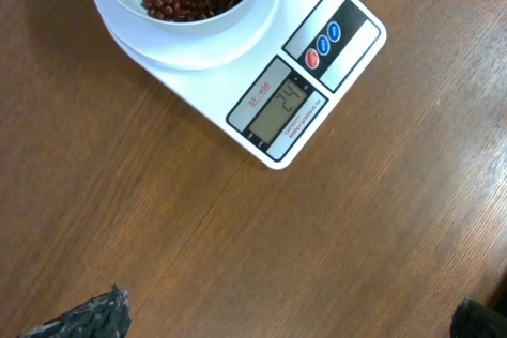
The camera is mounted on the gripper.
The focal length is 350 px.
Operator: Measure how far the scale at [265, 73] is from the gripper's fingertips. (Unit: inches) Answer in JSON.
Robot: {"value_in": 8.9}
